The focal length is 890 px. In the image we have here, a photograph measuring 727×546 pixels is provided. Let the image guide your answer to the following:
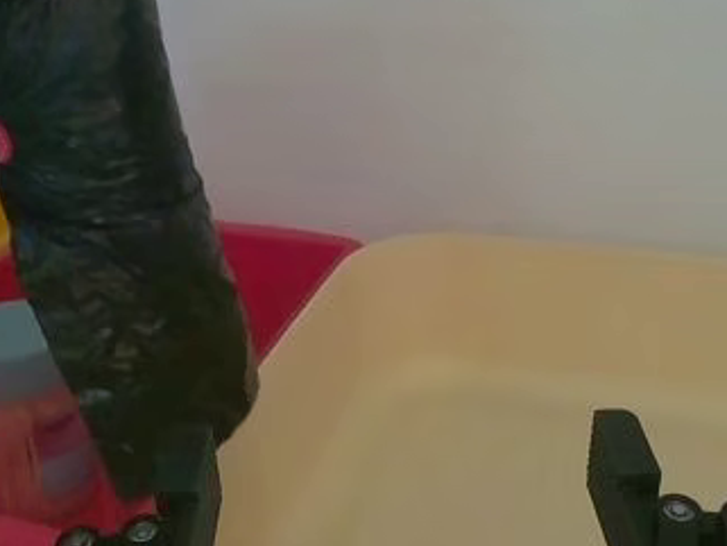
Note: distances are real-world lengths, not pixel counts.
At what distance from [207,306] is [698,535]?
0.437 feet

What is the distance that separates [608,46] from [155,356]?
294 millimetres

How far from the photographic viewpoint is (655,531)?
0.151 metres

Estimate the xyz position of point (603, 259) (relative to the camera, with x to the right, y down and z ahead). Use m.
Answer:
(0.115, -0.007, 0.427)

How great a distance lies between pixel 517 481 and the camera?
0.388 meters

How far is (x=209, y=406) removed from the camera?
0.796ft

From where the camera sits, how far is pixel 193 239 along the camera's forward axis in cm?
22.5

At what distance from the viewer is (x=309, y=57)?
48.6 centimetres

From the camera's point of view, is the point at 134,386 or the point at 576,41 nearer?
the point at 134,386

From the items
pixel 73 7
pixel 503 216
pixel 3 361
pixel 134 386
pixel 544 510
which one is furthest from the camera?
pixel 503 216

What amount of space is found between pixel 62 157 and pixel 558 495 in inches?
10.31

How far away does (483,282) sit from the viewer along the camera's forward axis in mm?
444

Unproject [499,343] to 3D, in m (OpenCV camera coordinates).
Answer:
(0.069, 0.035, 0.450)

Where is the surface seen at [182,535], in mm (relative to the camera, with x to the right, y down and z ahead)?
(-31, 45, 153)

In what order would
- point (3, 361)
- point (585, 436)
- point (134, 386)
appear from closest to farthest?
point (134, 386), point (3, 361), point (585, 436)

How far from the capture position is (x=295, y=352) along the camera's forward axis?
1.196ft

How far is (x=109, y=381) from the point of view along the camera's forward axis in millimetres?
229

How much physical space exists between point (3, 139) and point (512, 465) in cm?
27.1

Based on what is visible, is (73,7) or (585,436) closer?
(73,7)

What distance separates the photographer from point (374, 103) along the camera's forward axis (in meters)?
0.484

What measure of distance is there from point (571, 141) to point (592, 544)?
0.669 ft

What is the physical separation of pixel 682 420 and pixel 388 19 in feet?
0.813

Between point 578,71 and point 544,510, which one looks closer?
point 544,510
